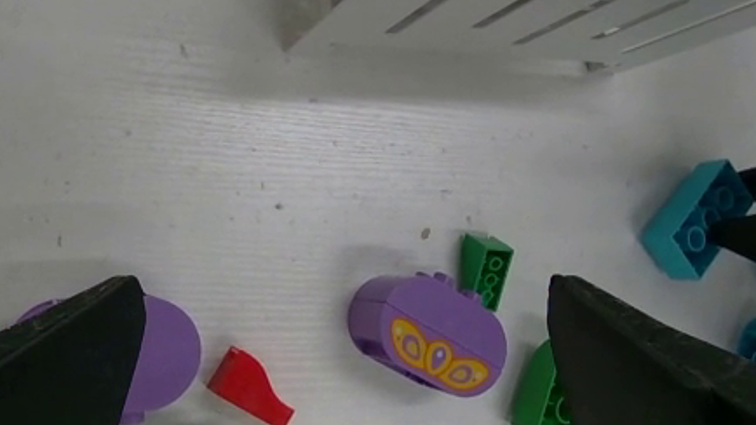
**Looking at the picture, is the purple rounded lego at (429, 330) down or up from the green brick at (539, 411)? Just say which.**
Up.

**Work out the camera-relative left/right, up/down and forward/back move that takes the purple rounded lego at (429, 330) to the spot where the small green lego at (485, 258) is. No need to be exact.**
Right: 0.03m / up: 0.03m / forward: 0.03m.

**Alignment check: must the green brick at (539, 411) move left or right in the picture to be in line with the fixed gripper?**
Left.

